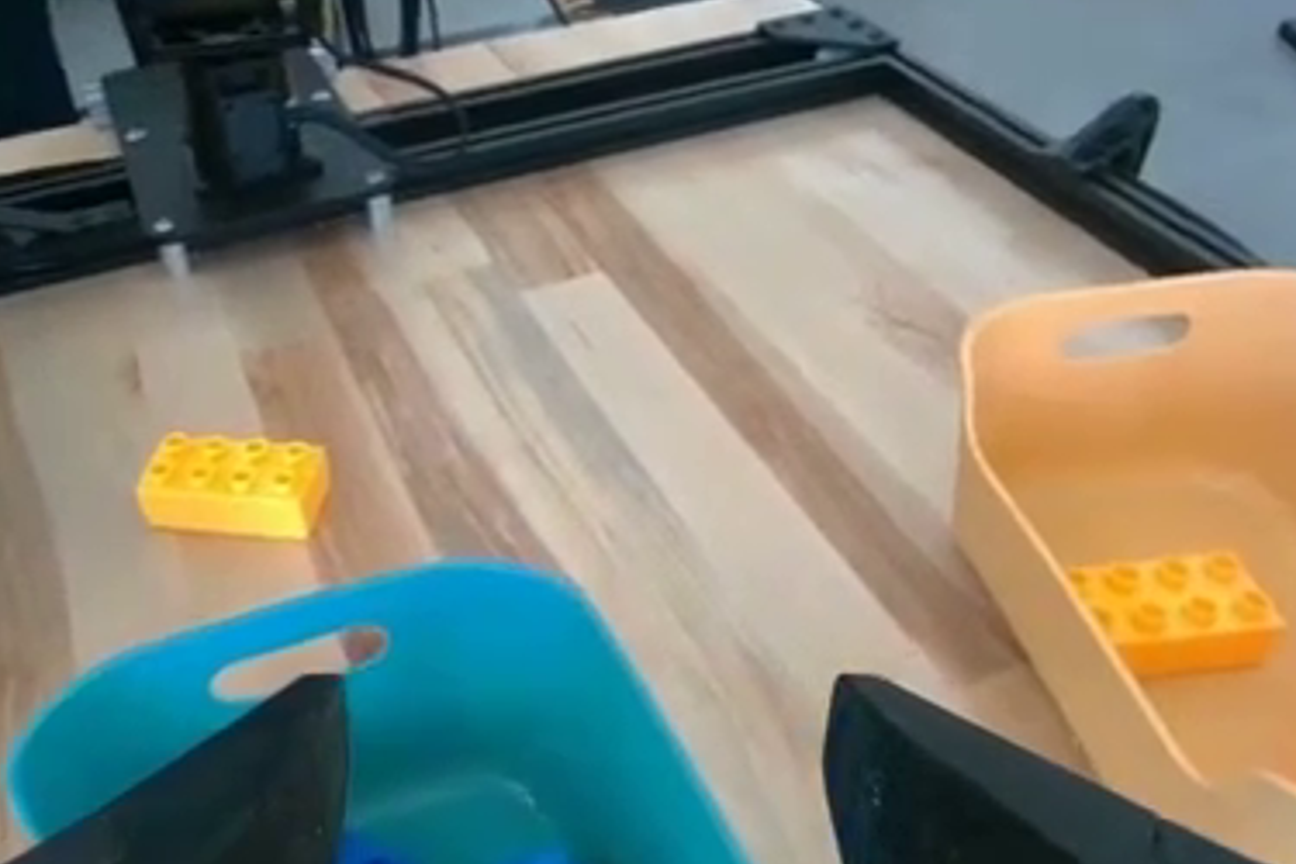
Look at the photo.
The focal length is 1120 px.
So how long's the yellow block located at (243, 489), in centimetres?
about 6.7 centimetres

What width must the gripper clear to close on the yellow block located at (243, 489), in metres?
about 0.036 metres

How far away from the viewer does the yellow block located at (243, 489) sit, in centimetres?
about 40.4 centimetres

